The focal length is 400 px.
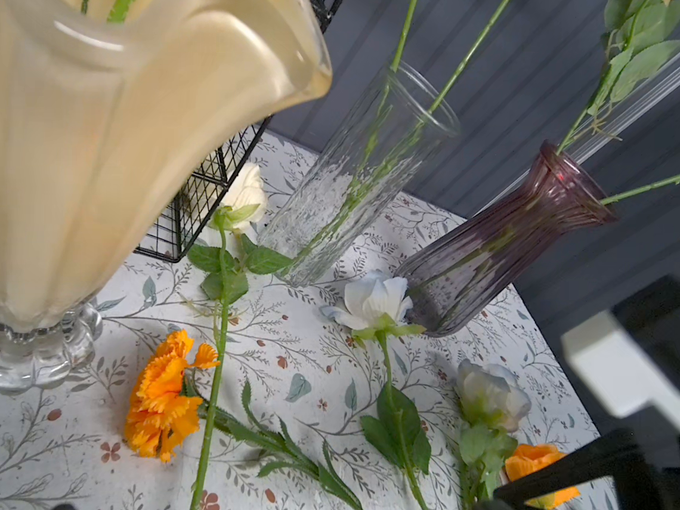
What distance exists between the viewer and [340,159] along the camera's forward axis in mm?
345

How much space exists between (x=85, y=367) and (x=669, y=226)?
80.7 cm

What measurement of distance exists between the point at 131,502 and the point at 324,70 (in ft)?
0.76

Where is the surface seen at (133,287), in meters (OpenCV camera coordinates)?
(-0.159, 0.023, 0.286)

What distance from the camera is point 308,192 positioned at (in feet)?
1.21

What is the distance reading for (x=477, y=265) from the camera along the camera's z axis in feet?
1.56

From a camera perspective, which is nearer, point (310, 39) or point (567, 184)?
point (310, 39)

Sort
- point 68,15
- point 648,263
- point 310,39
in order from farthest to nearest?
1. point 648,263
2. point 310,39
3. point 68,15

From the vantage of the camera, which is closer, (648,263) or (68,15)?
(68,15)

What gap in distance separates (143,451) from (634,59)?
51.1 centimetres

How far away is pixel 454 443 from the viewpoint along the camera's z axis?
1.390ft

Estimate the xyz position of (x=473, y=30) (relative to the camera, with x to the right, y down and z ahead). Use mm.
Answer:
(169, -276, 601)

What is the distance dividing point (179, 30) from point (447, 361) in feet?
1.58

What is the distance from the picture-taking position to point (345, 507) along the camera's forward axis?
11.58 inches

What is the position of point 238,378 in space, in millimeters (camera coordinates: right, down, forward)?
(-81, 92, 301)

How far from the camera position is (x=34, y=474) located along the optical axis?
18.1cm

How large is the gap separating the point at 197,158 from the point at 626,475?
24.2 cm

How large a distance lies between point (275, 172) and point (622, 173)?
596 millimetres

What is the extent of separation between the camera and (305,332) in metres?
0.38

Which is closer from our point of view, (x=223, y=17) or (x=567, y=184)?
(x=223, y=17)

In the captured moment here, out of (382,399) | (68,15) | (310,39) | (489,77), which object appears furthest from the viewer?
(489,77)

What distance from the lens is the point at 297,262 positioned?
1.286ft

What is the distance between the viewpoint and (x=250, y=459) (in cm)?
26.7
